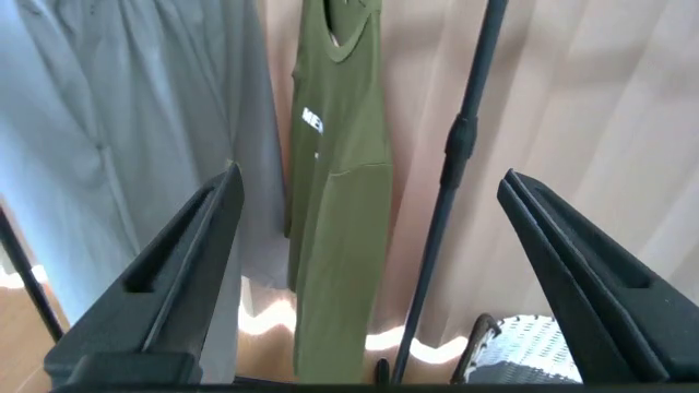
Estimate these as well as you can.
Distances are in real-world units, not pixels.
Measure the straight-line distance from the point at 614,167 to the point at 457,90.

roughly 35.9 cm

Judging from the image, how far is the point at 660,90 from the point at 590,74?

roughly 12.3 cm

the depth at the point at 457,90?

roughly 62.8 cm

Is the point at 282,374 further away from the camera than the point at 614,167? Yes or no?

yes

Estimate the real-world distance between the point at 282,374 and the point at 613,35.

roughly 97.8 cm

Distance of the point at 660,90 from the lens?

roughly 59.6 cm

